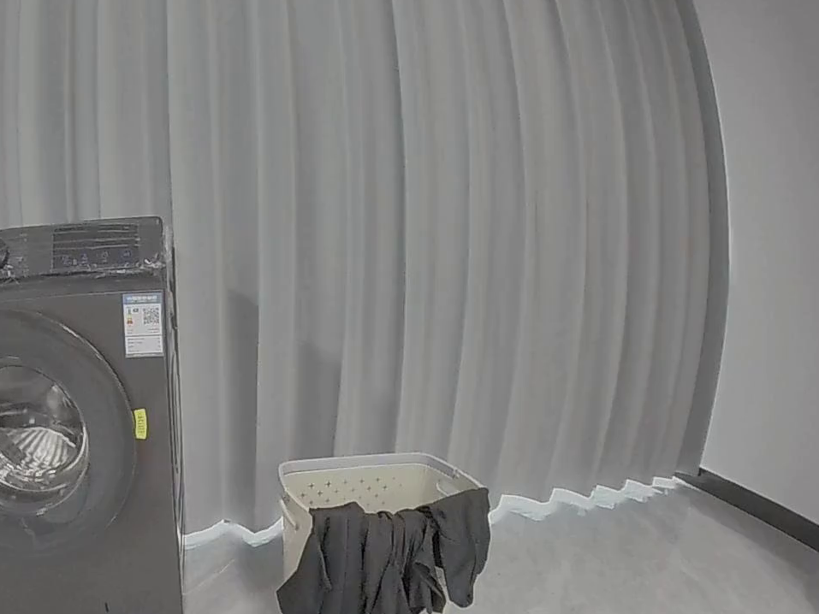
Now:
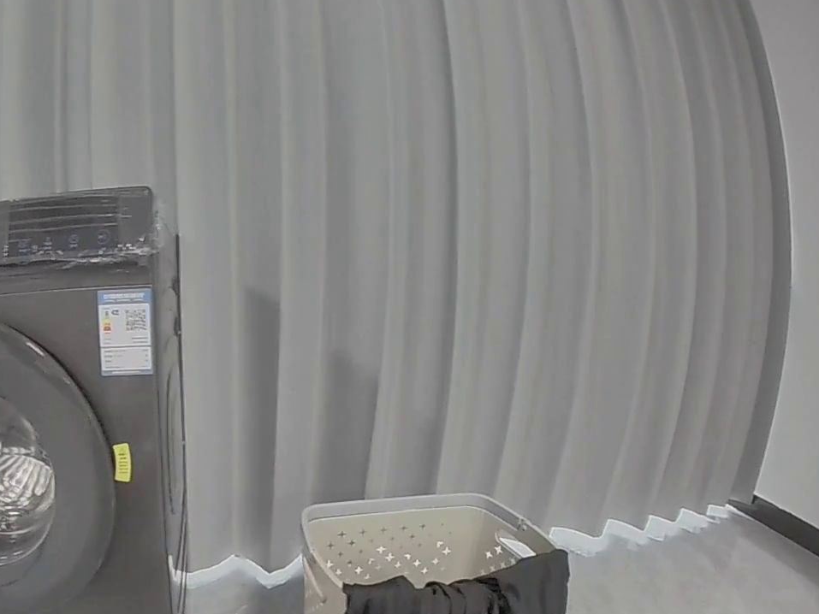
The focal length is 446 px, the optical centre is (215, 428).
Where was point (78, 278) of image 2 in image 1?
[107, 284]
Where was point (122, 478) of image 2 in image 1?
[141, 436]
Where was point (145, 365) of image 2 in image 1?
[158, 349]
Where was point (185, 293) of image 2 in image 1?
[179, 295]
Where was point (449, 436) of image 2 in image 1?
[404, 412]
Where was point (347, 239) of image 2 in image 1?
[314, 249]
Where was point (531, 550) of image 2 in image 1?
[460, 489]
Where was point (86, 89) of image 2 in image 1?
[94, 121]
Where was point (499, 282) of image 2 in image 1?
[444, 281]
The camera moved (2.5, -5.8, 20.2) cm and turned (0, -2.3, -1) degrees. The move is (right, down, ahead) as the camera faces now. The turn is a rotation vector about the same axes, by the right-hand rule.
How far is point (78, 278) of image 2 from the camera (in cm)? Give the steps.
Same point in image 1: (107, 284)
Lens distortion: too large to triangulate
Depth by eye ≈ 54.2 cm
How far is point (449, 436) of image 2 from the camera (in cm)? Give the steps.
Same point in image 1: (404, 412)
Lens distortion: too large to triangulate
Depth by eye ≈ 102.7 cm
